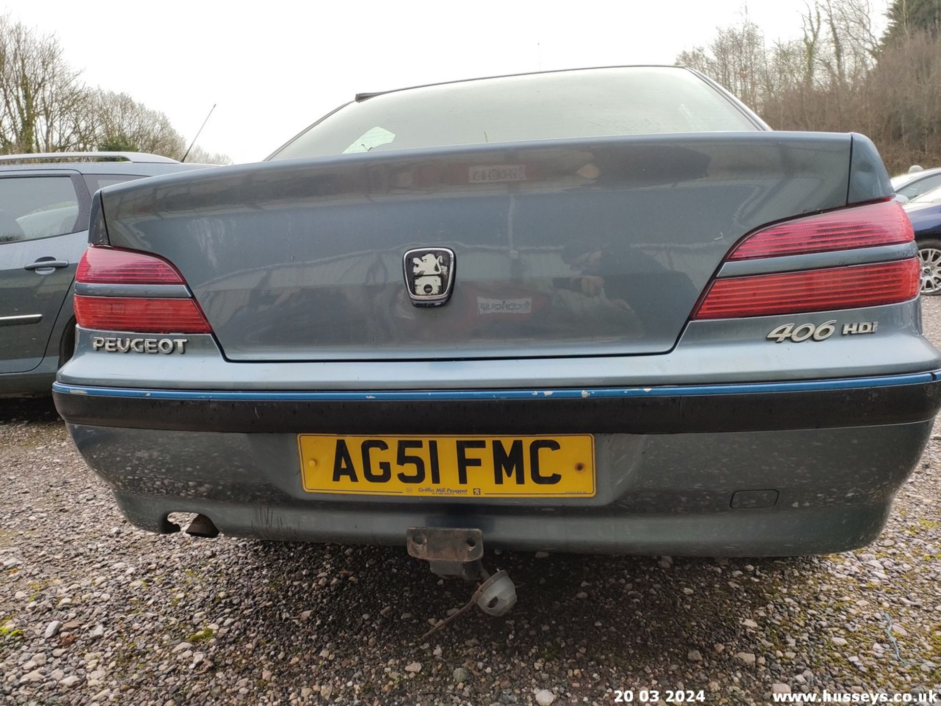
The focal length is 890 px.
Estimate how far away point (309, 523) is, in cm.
174.5
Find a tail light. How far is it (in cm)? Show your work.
Position in the image: (821, 279)
Endpoints: (700, 299), (913, 239)
Apparent span = sqrt((913 - 700)^2 + (299 - 239)^2) = 221 px
Real span ≈ 38.2 cm
Distance = focal length * real span / apparent span = 890 * 38.2 / 221 = 153.8 cm
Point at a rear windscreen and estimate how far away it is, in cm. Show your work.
Position in the image: (524, 112)
Endpoints: (272, 157), (742, 112)
Apparent span = sqrt((742 - 272)^2 + (157 - 112)^2) = 472 px
Real span ≈ 120.6 cm
Distance = focal length * real span / apparent span = 890 * 120.6 / 472 = 227.4 cm
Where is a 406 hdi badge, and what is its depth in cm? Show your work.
Position in the image: (819, 330)
Endpoints: (766, 336), (878, 326)
Apparent span = sqrt((878 - 766)^2 + (336 - 326)^2) = 112 px
Real span ≈ 19.2 cm
Distance = focal length * real span / apparent span = 890 * 19.2 / 112 = 152.6 cm
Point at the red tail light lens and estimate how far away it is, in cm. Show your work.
Position in the image: (811, 290)
Endpoints: (700, 303), (918, 279)
Apparent span = sqrt((918 - 700)^2 + (303 - 279)^2) = 219 px
Real span ≈ 37.8 cm
Distance = focal length * real span / apparent span = 890 * 37.8 / 219 = 153.6 cm
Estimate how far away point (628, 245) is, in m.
1.562
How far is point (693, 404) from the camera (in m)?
1.503
